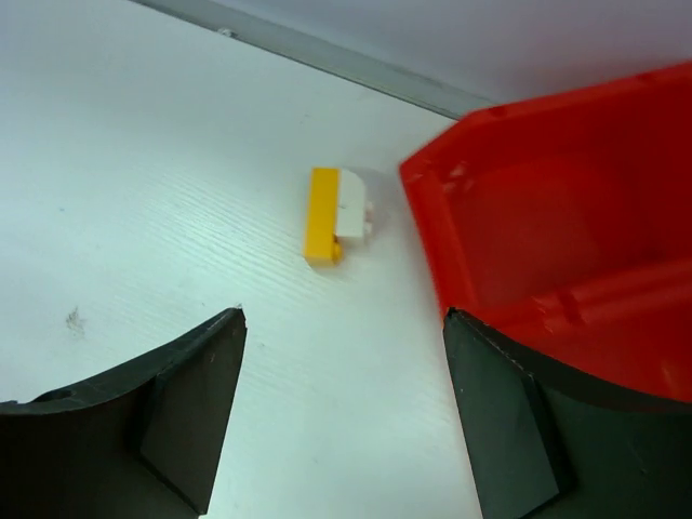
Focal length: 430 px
(1) how far left or right do the fingers have to go to be in line with the red tray seen at 551,204
Solution: right by 6.0 inches
(2) Approach-axis distance from fingertips to the yellow lego seen at 322,251, please.
Solution: 4.1 inches
(3) If I'm looking through this camera, how far away is the red tray seen at 551,204?
Solution: 12.1 inches
(4) Which way should I jog the tool to line it up with the yellow lego seen at 322,251, left or right?
Solution: left
